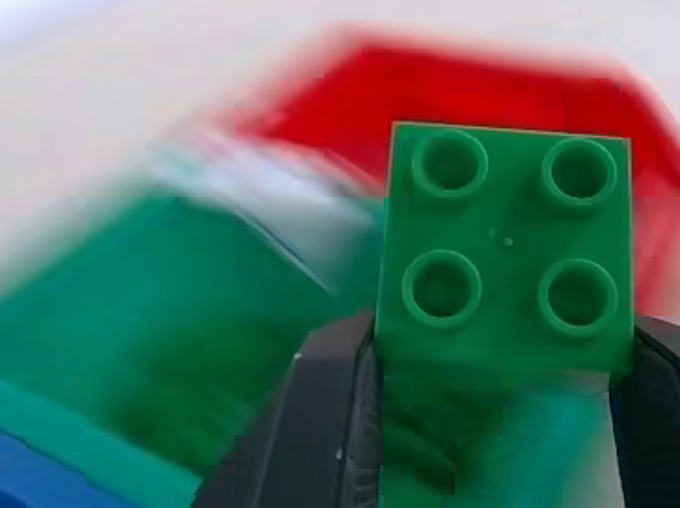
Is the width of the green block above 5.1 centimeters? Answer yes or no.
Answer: no
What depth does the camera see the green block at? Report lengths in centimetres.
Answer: about 9.3 centimeters
